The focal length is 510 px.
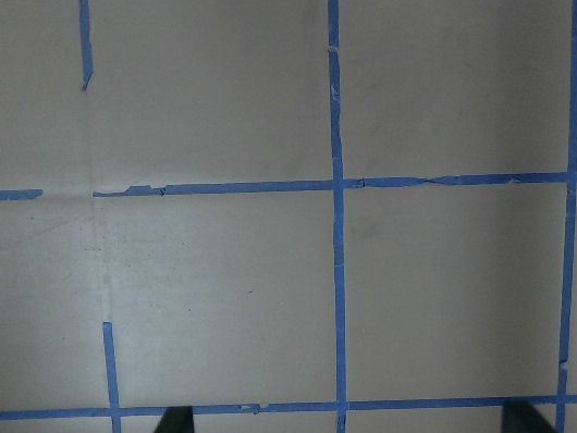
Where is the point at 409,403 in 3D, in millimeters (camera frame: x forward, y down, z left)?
(540, 203, -132)

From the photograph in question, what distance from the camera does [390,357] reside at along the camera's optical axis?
0.535 m

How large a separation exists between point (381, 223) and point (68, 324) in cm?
34.8

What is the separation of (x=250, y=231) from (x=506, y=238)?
265mm

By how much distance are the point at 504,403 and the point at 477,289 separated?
132 millimetres

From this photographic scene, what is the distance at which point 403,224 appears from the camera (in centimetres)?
51.9

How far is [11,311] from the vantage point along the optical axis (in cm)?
54.4

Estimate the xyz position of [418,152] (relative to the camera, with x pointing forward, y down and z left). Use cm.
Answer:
(51.0, -6.4, -13.2)

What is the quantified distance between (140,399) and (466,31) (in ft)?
1.673

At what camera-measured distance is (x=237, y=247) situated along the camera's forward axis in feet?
1.732

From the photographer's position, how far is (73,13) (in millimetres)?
508

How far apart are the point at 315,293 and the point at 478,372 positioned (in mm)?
197

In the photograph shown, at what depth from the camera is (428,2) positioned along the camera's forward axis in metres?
0.493

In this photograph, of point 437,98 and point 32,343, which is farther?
point 32,343

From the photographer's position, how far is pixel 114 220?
0.529m

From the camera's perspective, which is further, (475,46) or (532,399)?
(532,399)

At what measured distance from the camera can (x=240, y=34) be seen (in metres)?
0.504

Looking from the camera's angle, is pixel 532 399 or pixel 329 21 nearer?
pixel 329 21

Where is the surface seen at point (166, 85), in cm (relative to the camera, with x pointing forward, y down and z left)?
(51.2, -13.0, 12.1)

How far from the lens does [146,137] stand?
1.702 feet
